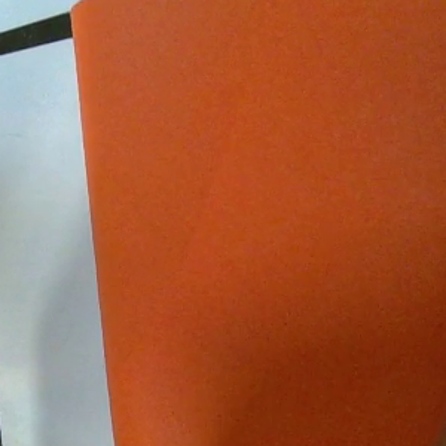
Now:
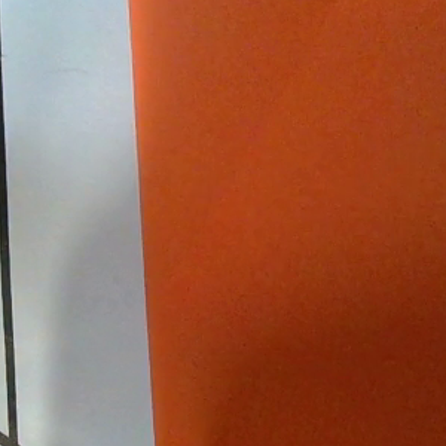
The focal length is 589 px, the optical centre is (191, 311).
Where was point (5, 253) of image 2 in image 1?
out of view
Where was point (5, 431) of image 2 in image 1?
out of view
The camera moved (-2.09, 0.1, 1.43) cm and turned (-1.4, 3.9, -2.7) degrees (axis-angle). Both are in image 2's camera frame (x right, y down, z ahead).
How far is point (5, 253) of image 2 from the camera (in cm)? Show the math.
Same point in image 1: out of view, so can't triangulate
Depth ≈ 12.5 cm
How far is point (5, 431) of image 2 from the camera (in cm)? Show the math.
Same point in image 1: out of view, so can't triangulate
Depth ≈ 14.1 cm
